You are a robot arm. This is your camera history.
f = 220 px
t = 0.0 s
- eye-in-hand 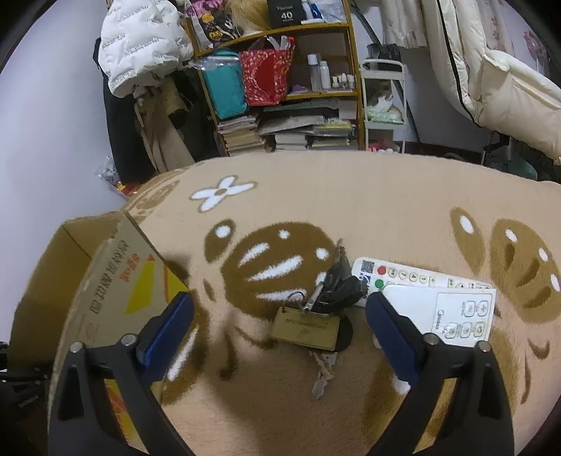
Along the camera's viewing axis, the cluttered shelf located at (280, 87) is 0.73m out.
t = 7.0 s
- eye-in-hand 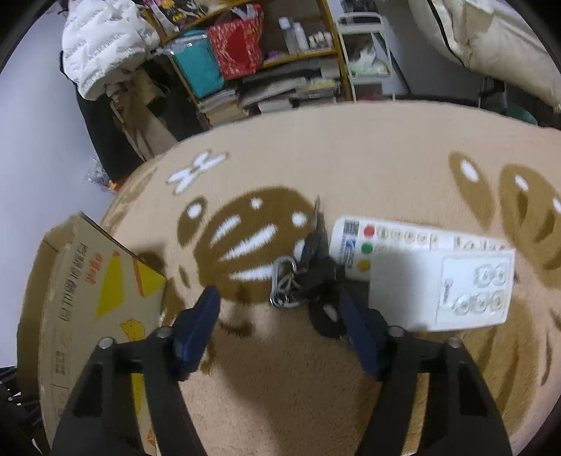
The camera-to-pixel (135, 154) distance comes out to 0.82m.
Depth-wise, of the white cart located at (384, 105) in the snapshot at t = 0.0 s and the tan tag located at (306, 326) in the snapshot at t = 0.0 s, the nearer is the tan tag.
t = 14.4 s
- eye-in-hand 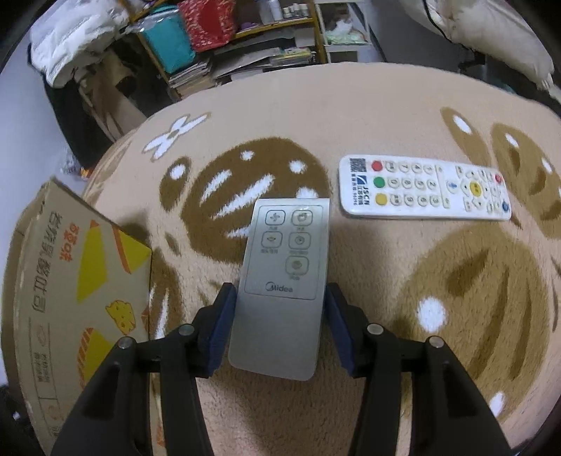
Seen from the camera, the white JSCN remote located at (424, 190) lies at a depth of 0.11m.
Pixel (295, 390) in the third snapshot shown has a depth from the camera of 0.10m.
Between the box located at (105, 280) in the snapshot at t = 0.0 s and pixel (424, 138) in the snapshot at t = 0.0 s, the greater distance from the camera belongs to pixel (424, 138) in the snapshot at t = 0.0 s.
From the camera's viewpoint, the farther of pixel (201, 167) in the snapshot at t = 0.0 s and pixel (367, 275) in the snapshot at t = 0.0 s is pixel (201, 167) in the snapshot at t = 0.0 s.
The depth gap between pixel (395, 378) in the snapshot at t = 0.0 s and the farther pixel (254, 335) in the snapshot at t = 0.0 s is 0.05m.
